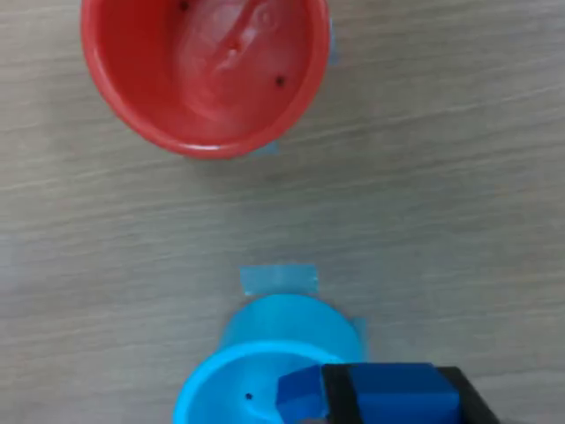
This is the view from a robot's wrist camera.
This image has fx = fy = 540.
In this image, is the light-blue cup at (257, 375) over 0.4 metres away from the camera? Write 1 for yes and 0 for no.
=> 0
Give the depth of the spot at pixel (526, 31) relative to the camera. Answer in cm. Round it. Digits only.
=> 27
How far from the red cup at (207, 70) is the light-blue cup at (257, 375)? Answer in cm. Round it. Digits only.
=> 18
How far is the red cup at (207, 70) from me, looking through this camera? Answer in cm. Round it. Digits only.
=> 28
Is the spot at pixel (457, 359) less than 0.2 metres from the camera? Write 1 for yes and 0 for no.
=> 0
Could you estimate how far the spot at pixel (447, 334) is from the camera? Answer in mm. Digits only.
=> 309
